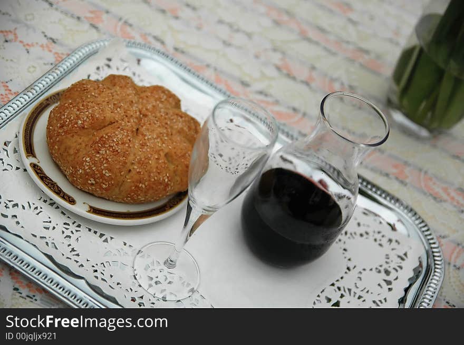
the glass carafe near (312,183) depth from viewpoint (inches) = 27.4
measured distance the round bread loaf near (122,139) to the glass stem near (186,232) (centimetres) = 10.4
